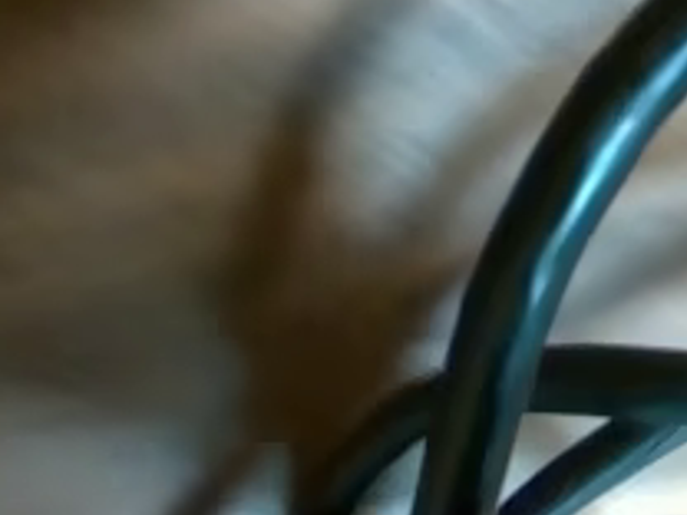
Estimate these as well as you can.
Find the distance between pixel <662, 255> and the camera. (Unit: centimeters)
About 8.8 centimeters from the camera.
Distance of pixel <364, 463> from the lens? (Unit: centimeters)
I'd estimate 9.4 centimeters.
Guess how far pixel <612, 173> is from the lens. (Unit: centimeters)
Close to 6.8 centimeters.
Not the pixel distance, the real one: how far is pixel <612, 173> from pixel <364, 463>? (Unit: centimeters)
My estimate is 3.8 centimeters.
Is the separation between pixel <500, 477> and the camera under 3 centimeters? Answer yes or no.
No.
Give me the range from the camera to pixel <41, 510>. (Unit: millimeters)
Looks like 97 millimeters.
